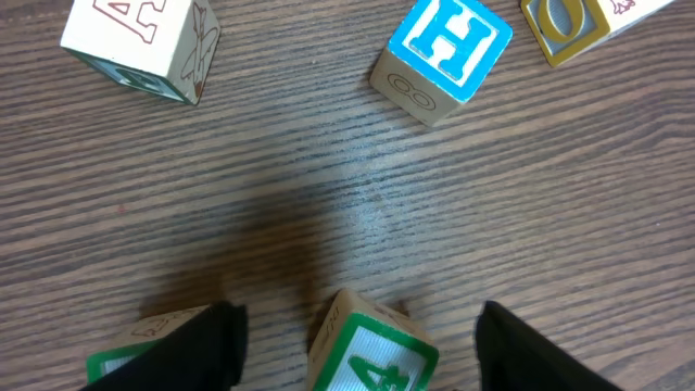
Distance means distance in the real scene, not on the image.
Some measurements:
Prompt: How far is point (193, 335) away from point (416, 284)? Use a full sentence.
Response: The direct distance between point (193, 335) and point (416, 284) works out to 3.3 inches.

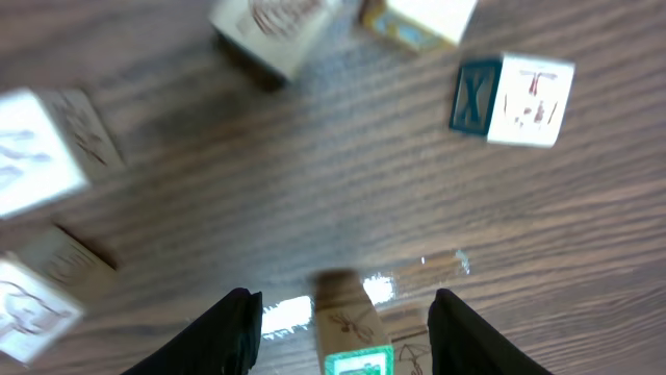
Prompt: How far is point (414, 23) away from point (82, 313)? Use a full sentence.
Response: The direct distance between point (414, 23) and point (82, 313) works out to 5.9 inches.

